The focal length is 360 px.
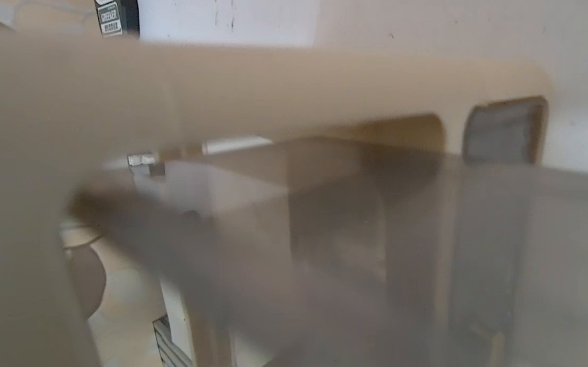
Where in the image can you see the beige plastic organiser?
(307, 90)

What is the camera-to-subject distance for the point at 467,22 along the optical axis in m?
0.145

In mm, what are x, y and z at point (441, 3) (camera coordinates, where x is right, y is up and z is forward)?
(66, 76, 154)

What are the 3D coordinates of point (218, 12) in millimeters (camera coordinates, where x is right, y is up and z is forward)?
(-51, 118, 293)

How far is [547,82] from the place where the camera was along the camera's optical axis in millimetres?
122

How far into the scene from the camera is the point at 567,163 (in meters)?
0.121

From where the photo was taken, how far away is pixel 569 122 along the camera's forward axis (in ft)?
0.390

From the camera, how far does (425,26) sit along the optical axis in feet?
0.532

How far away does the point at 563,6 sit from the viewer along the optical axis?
0.115 metres

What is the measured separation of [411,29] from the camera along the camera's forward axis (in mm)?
168

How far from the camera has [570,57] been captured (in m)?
0.116
